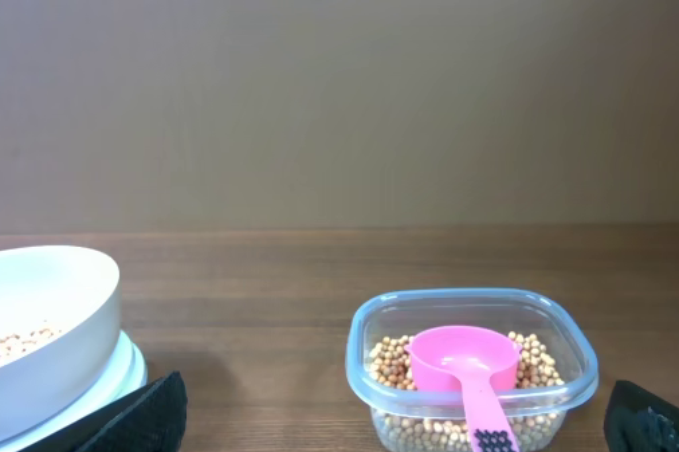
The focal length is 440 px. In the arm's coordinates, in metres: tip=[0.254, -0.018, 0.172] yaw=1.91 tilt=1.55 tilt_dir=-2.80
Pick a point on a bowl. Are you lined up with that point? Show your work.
Bowl: at (42, 286)
Where the gripper would land if it went straight down: below the picture
Gap right in the picture: about -0.285 m
Gap up in the picture: about 0.224 m
Picture right, in the arm's axes = (cos(yaw), sin(yaw)) = (cos(1.91), sin(1.91)) = (-0.333, 0.943)
Picture up, in the arm's axes = (-sin(yaw), cos(yaw)) = (-0.943, -0.333)
Move = gap right * picture right + gap up * picture up = -0.285 * (-0.333, 0.943) + 0.224 * (-0.943, -0.333) = (-0.116, -0.343) m
New position = tip + move = (0.254, -0.018) + (-0.116, -0.343) = (0.138, -0.361) m
Distance to move = sqrt((-0.116)^2 + (-0.343)^2) = 0.362 m
Lined up (within 0.02 m)? 0.362 >= 0.02, so no
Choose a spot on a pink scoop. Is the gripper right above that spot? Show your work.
Pink scoop: at (464, 357)
Where the gripper would land if it went straight down: below the picture
Gap right in the picture: about 0.052 m
Gap up in the picture: about 0.186 m
Picture right, in the arm's axes = (cos(yaw), sin(yaw)) = (cos(1.91), sin(1.91)) = (-0.333, 0.943)
Picture up, in the arm's axes = (-sin(yaw), cos(yaw)) = (-0.943, -0.333)
Move = gap right * picture right + gap up * picture up = 0.052 * (-0.333, 0.943) + 0.186 * (-0.943, -0.333) = (-0.193, -0.013) m
New position = tip + move = (0.254, -0.018) + (-0.193, -0.013) = (0.061, -0.031) m
Distance to move = sqrt((-0.193)^2 + (-0.013)^2) = 0.193 m
Lined up (within 0.02 m)? 0.193 >= 0.02, so no
